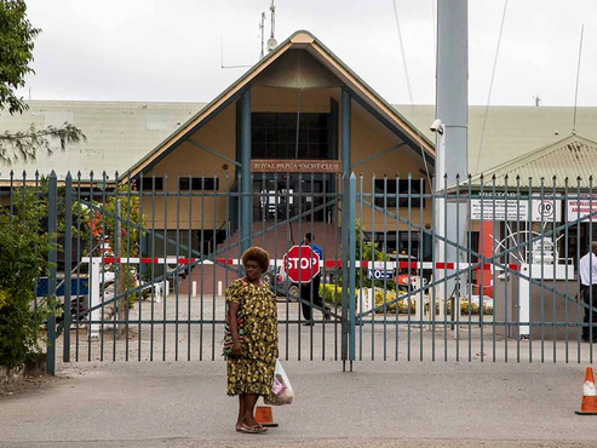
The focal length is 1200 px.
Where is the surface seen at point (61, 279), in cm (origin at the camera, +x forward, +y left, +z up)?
(1785, 349, -81)

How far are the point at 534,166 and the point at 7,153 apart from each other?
1706 cm

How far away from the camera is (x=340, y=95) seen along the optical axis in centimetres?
3707

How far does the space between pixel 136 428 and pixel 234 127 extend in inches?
1187

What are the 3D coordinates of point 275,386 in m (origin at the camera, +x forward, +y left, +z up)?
(9.49, 0.18, -1.28)

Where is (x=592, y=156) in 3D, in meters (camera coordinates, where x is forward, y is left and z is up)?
(28.52, -7.06, 1.61)

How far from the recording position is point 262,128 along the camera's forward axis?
39.3 m

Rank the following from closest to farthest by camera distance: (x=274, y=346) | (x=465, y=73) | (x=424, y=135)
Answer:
(x=274, y=346), (x=465, y=73), (x=424, y=135)

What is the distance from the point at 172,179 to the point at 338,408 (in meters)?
28.8

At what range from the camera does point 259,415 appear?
32.8 feet

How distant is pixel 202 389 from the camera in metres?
12.6

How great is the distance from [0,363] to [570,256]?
14.5 m

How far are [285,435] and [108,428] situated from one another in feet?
5.05

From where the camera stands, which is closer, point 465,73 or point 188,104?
point 465,73

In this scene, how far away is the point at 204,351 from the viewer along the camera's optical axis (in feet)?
53.8

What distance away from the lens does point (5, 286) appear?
42.0 ft

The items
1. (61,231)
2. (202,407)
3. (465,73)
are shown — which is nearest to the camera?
(202,407)

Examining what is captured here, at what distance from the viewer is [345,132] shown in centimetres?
3641

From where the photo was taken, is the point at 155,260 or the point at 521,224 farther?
the point at 521,224

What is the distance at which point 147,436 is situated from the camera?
31.7ft

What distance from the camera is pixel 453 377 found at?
44.0 feet

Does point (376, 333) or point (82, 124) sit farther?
point (82, 124)

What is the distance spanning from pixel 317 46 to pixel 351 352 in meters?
21.3
